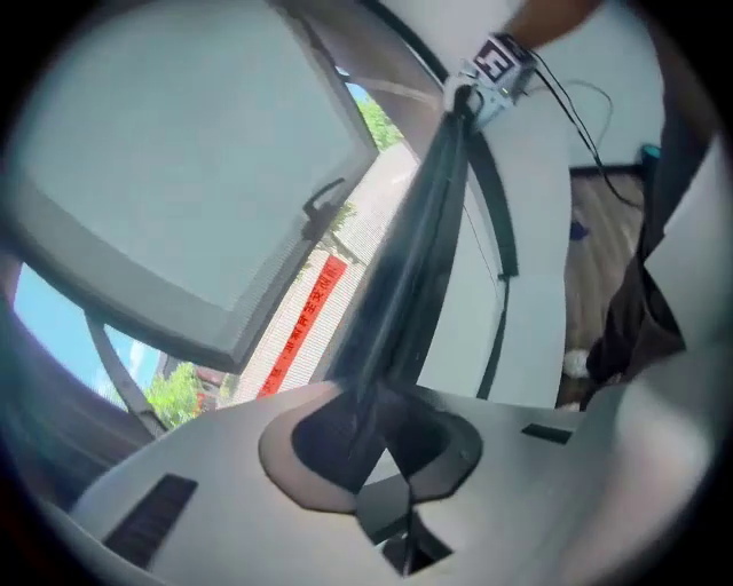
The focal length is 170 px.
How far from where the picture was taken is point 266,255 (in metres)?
0.345

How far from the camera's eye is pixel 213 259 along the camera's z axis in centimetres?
25.8

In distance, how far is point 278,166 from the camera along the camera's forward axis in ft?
1.033

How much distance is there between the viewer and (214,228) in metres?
0.247

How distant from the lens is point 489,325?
0.707 meters

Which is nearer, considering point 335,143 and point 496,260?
point 335,143

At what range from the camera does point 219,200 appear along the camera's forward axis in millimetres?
241

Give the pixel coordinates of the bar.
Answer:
(418,253)

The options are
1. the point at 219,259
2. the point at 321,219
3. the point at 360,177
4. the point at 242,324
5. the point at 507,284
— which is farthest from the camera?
the point at 507,284

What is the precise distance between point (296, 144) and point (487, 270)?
2.722 feet

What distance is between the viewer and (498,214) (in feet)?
1.867

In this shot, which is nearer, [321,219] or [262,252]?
[262,252]

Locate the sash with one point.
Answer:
[173,173]

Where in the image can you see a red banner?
(304,326)

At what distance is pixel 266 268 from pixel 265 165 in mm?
228

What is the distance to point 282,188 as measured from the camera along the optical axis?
1.107ft

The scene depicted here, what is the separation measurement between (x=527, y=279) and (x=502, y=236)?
0.324m

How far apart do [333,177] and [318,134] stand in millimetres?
131

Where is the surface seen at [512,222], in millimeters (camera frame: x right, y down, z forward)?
(604, -289, 566)

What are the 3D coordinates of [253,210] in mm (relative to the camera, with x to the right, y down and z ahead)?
(-233, -169, 300)
